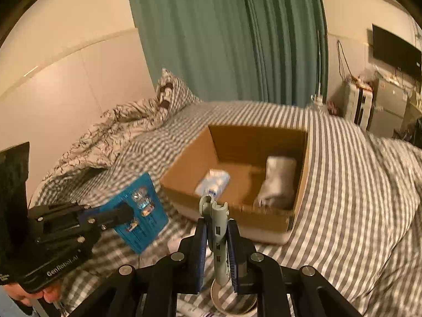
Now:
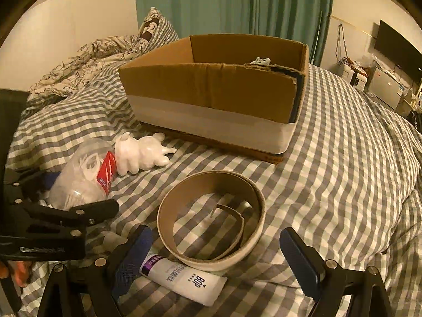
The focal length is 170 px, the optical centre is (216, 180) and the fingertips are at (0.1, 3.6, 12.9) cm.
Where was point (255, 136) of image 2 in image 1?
[267, 236]
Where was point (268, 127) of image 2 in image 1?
[274, 233]
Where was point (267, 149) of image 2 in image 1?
[275, 241]
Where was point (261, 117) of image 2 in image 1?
[270, 230]
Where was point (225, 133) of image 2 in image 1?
[247, 234]
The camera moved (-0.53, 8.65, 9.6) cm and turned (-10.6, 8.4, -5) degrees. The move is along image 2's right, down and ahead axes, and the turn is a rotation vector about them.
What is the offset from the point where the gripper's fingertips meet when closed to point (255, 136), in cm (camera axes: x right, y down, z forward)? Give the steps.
Same point in image 1: (267, 236)
Lens distortion: too large to triangulate
Depth ≈ 16.1 cm
Right of the camera ≈ 3.8 cm
Down from the camera ≈ -4.3 cm
From the fingertips = (right, down, depth) - fingertips = (3.8, -4.3, 16.1) - (0.1, 3.6, 12.9) = (3.7, -7.9, 3.2) cm
Between the fingers? no
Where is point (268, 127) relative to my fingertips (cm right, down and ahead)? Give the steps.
Same point in image 1: (274, 233)
Lens distortion: too large to triangulate
Depth ≈ 14.5 cm
Right of the camera ≈ 4.7 cm
Down from the camera ≈ -4.8 cm
From the fingertips = (right, down, depth) - fingertips = (4.7, -4.8, 14.5) - (0.1, 3.6, 12.9) = (4.6, -8.4, 1.6) cm
Between the fingers? no
